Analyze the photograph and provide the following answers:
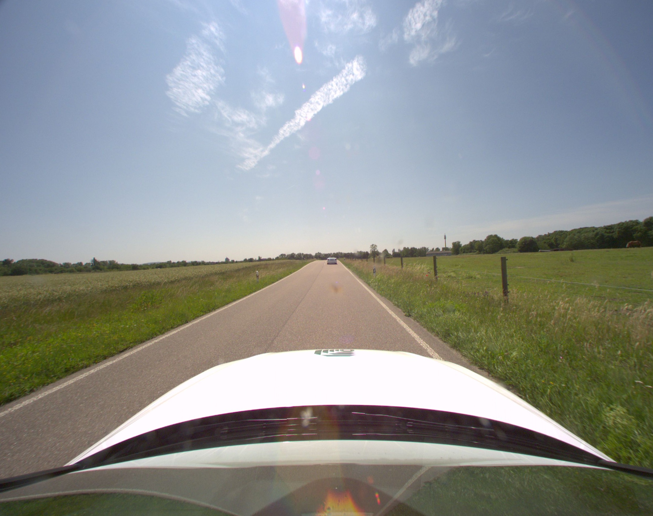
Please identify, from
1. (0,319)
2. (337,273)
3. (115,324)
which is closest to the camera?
(115,324)

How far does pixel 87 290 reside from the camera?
1071 centimetres

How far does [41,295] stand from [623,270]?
2555 centimetres

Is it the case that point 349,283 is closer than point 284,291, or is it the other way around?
point 284,291

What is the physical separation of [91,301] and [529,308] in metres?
14.4

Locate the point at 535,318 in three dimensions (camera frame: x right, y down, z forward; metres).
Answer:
(3.76, 1.12, 4.49)

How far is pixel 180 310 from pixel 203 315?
2.14 feet

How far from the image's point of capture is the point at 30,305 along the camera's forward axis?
873cm

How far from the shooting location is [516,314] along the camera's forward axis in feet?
14.4

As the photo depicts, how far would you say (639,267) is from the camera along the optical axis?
42.6 ft

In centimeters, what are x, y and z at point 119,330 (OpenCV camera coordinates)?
(-473, 163, 545)

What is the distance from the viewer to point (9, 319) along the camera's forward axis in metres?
7.00

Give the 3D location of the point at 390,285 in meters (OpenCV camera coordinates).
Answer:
(2.43, 1.16, 10.06)

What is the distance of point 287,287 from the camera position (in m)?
13.0

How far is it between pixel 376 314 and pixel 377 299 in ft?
7.21

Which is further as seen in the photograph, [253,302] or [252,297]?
[252,297]

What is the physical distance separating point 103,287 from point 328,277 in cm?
1231

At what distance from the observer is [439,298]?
284 inches

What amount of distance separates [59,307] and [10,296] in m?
2.45

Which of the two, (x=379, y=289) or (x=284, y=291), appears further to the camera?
(x=284, y=291)

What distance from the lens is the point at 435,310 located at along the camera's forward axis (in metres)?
5.75

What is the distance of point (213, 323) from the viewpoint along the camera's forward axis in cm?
622

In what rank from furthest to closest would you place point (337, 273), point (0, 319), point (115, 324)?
point (337, 273), point (0, 319), point (115, 324)
